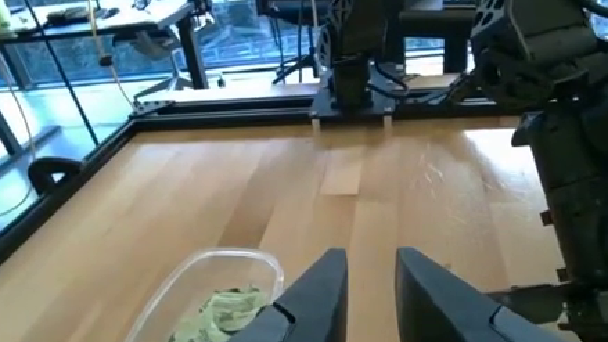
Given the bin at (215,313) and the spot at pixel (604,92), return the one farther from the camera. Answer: The bin at (215,313)
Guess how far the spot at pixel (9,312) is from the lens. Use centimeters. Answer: Roughly 43.1 centimeters
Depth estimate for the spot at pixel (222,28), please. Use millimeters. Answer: Roughly 3281 millimeters
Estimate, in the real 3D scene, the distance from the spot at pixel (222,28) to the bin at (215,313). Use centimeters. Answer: Roughly 317.0 centimeters
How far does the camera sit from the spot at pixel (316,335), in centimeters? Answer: Roughly 6.2 centimeters
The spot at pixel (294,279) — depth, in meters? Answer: Roughly 0.421 meters
